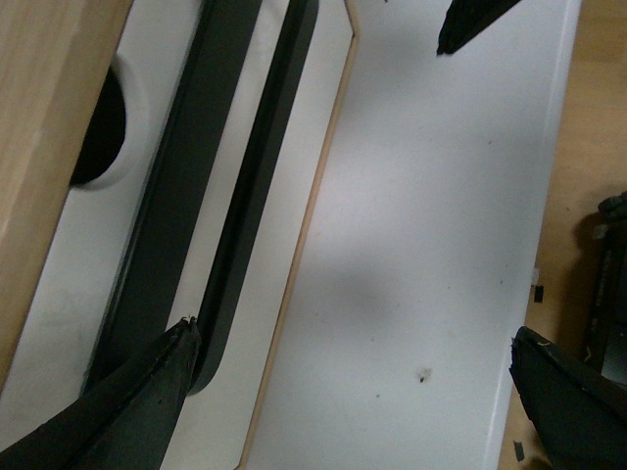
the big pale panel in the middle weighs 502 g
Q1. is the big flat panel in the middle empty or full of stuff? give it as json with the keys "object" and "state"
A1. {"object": "big flat panel", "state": "empty"}

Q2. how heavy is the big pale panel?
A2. 502 g

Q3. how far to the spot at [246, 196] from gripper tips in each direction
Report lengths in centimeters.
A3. left 3.6, up 0.5, forward 6.9

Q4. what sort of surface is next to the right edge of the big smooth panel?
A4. a brown wood-look surface

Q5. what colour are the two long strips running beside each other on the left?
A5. they're both black or very dark grey.

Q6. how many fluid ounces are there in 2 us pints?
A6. there are 32 us fluid ounces in 2 us pints.

